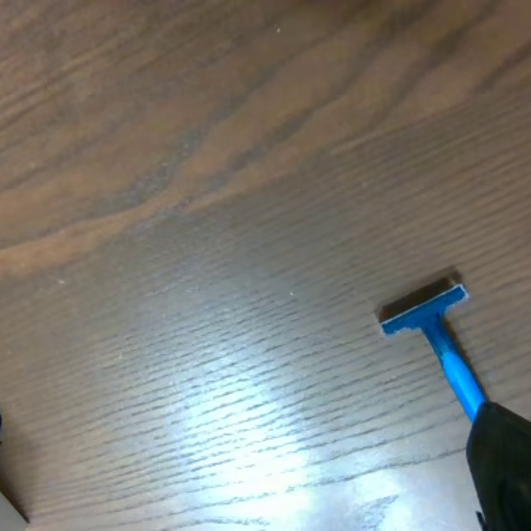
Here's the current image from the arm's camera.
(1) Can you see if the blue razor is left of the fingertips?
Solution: No.
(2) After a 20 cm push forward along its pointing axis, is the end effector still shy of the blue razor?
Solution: No.
